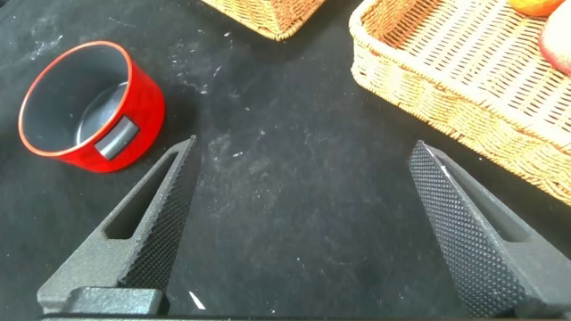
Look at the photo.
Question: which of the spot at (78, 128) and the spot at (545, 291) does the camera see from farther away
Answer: the spot at (78, 128)

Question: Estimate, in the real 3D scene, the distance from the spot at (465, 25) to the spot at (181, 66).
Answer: ~0.339m

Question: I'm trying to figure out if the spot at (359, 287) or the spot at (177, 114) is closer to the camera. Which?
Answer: the spot at (359, 287)

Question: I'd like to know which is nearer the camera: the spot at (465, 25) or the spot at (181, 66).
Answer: the spot at (465, 25)

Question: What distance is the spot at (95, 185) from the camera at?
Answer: ~0.351m

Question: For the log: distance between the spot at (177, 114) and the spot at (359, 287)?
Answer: ~0.281m

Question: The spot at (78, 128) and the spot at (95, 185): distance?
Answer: ~0.094m

